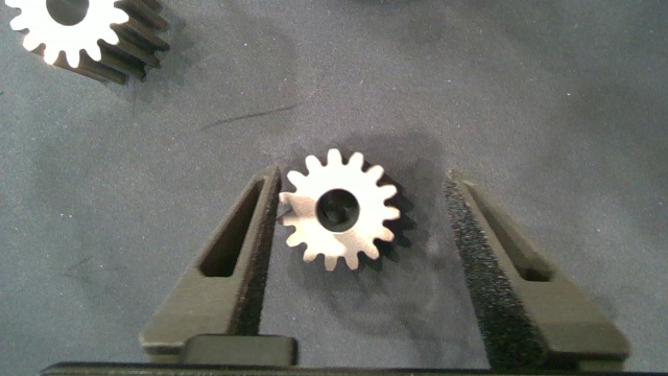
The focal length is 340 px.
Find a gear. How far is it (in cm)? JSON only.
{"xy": [339, 213], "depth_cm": 12.8}
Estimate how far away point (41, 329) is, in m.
0.15
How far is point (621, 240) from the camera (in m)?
0.14
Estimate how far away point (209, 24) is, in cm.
13.7
